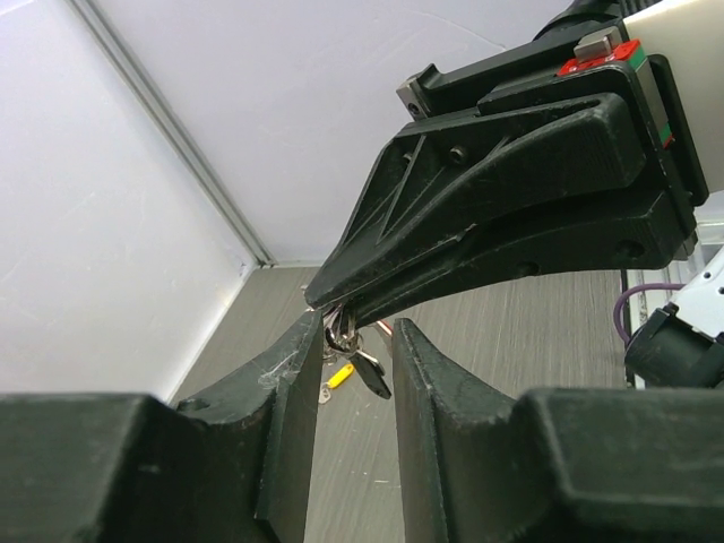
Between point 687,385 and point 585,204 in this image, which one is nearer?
point 585,204

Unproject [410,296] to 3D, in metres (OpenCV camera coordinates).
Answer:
(0.017, 0.008, 0.160)

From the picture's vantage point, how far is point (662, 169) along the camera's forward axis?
11.5 cm

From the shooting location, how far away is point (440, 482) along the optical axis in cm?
6.1

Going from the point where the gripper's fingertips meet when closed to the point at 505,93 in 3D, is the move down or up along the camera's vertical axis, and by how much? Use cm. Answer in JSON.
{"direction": "up", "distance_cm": 7.1}

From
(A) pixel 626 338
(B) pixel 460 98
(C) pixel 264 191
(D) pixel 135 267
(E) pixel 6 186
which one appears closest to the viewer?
(B) pixel 460 98

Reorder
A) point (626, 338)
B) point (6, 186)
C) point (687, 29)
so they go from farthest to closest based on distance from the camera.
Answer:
point (6, 186) → point (626, 338) → point (687, 29)

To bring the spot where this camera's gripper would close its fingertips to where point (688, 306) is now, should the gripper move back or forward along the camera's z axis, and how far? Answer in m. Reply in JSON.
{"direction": "forward", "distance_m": 0.225}

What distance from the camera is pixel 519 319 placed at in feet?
2.047

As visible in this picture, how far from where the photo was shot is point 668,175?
11.6 centimetres

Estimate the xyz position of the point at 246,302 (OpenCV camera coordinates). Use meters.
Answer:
(-0.235, 0.059, 0.896)

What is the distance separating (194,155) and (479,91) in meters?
0.792

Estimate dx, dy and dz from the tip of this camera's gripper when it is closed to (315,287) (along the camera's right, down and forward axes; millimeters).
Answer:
(-16, -11, 24)

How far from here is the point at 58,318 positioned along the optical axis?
64.6 cm

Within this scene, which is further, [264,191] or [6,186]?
[264,191]

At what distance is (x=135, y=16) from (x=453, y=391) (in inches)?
32.35

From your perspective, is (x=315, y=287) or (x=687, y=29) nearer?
(x=687, y=29)

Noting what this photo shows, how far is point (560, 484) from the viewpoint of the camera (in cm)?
3.1

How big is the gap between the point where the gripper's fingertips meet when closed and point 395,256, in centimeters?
2.7

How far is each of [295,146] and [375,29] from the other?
0.807 ft

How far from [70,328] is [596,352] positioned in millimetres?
741

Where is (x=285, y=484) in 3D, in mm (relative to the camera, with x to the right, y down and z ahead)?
(-13, 37, 76)

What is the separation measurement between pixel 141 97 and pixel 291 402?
33.21 inches

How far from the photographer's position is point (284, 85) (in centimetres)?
68.5

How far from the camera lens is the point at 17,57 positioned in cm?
60.7

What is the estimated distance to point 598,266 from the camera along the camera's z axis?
5.32 inches

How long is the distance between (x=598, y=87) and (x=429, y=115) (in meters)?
0.075
